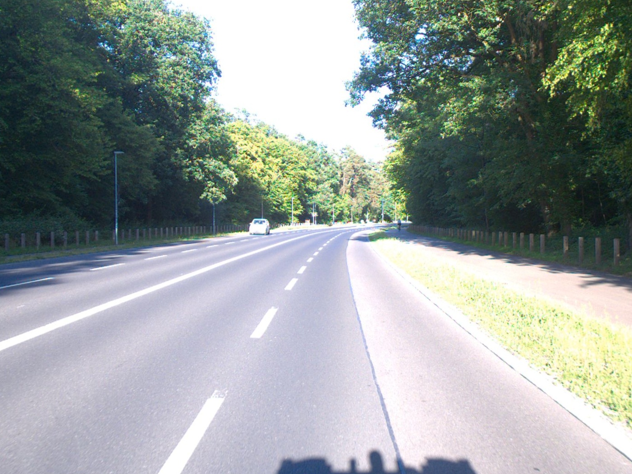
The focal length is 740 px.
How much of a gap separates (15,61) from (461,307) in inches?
1143

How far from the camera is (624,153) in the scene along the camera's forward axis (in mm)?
20466

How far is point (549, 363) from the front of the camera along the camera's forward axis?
7.97m

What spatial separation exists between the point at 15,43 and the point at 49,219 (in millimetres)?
9706

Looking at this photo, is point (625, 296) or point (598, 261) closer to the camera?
point (625, 296)

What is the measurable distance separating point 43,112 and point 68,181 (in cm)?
399

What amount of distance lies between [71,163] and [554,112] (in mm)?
25043

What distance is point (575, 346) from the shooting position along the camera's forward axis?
854 centimetres

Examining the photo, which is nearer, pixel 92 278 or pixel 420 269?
pixel 92 278

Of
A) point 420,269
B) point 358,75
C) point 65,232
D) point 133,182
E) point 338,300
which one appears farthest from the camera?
point 133,182

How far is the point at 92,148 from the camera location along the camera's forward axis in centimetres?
3990

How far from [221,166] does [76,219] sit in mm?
22447

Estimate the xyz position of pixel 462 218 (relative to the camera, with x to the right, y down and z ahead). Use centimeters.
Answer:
(1120, -137, 5605)

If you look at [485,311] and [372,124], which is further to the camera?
[372,124]

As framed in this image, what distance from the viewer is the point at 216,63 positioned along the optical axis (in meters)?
67.4

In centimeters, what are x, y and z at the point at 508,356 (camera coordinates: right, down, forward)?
(222, 131, 846)

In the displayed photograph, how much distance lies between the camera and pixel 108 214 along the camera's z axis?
4852 centimetres

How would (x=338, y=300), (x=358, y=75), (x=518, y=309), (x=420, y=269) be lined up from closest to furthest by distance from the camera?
(x=518, y=309) → (x=338, y=300) → (x=420, y=269) → (x=358, y=75)

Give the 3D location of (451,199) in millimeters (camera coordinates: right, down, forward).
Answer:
(11986, -3204, 64894)

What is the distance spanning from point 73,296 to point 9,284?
2.90 metres

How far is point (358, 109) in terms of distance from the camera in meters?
36.8

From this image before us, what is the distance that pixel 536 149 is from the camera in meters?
31.4

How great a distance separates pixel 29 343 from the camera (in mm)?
8961
